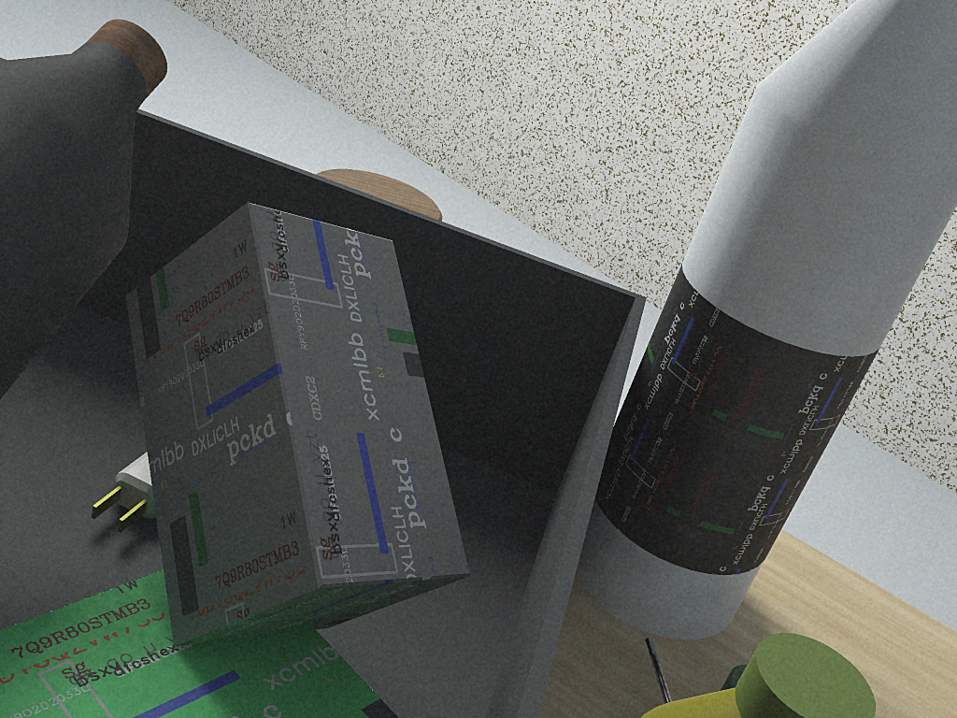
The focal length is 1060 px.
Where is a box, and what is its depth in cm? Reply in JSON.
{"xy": [288, 430], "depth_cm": 31.4}
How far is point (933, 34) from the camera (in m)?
0.372
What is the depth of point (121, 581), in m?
0.414
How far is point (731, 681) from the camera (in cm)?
43.8
